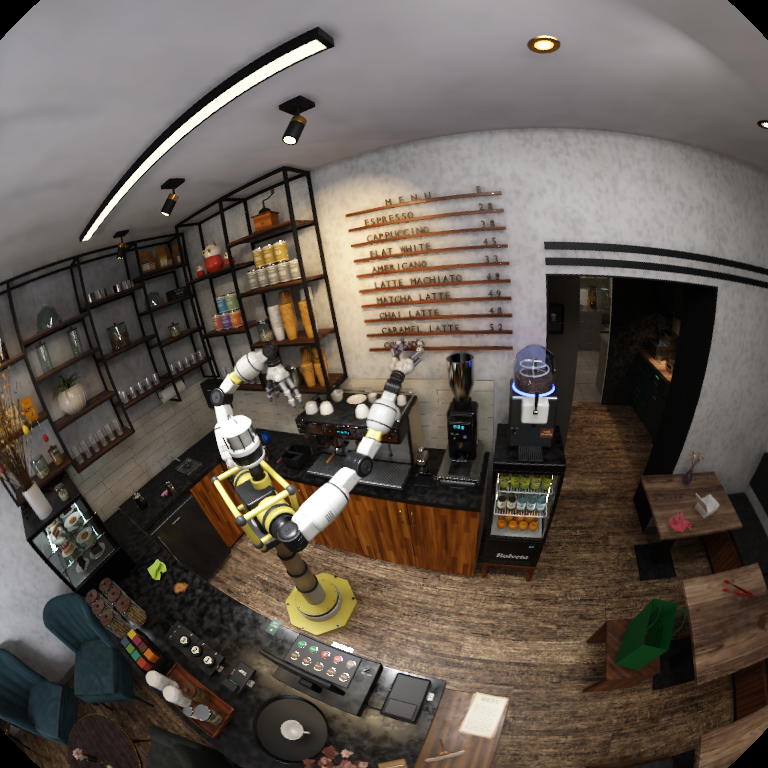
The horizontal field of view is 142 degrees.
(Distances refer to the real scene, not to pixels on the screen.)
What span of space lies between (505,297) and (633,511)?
2498mm

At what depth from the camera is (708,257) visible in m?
0.99

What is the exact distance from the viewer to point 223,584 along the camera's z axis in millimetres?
2202

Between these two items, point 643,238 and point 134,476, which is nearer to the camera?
point 643,238

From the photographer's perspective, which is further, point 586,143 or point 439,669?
point 439,669

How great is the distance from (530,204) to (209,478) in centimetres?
319.4

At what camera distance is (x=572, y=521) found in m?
2.32

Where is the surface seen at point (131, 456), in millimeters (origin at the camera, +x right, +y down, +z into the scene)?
(-2322, 667, 2142)

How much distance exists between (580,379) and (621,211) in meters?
4.22

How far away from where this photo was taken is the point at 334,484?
4.776ft

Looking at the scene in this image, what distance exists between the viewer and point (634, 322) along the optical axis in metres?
3.22

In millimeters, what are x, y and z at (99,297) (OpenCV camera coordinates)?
(-2217, -674, 1633)

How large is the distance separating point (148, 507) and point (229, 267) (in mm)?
2073

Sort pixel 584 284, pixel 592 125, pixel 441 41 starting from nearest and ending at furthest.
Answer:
pixel 441 41
pixel 592 125
pixel 584 284

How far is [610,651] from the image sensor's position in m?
0.95

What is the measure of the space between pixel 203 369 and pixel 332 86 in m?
3.00

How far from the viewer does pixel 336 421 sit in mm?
1952

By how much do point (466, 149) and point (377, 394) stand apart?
171.2cm

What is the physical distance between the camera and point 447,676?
136.8cm

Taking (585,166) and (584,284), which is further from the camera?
(584,284)

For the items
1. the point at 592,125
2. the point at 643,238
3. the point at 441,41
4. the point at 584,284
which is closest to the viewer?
the point at 441,41

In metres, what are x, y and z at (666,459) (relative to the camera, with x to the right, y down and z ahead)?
(2.302, 0.615, 1.736)

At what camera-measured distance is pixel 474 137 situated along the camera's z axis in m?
1.29
